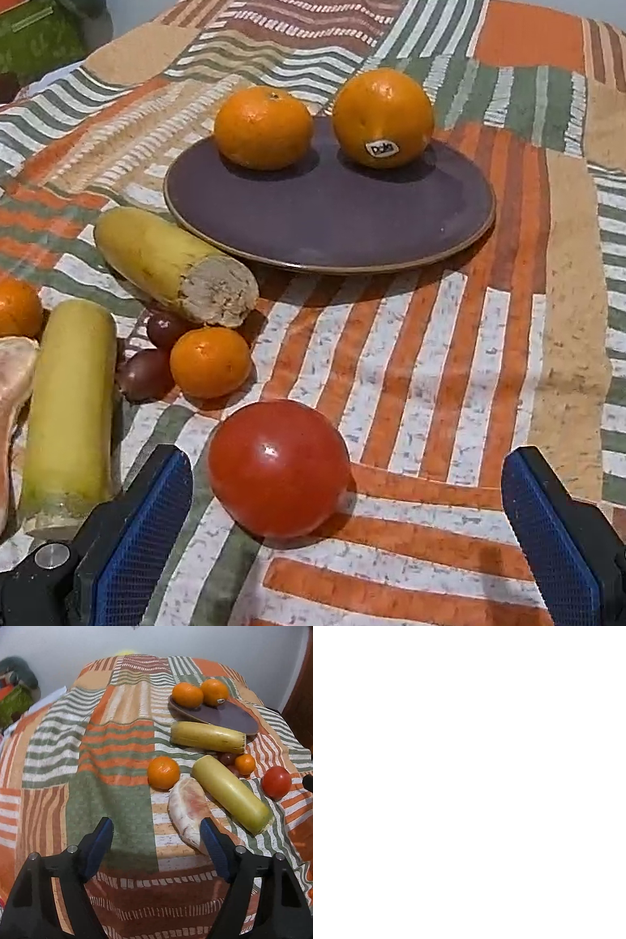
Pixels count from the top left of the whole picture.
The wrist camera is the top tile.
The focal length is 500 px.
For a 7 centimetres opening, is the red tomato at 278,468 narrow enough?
yes
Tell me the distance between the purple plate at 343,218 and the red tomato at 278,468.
Roughly 169 millimetres.
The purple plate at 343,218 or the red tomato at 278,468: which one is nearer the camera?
Pretty sure it's the red tomato.
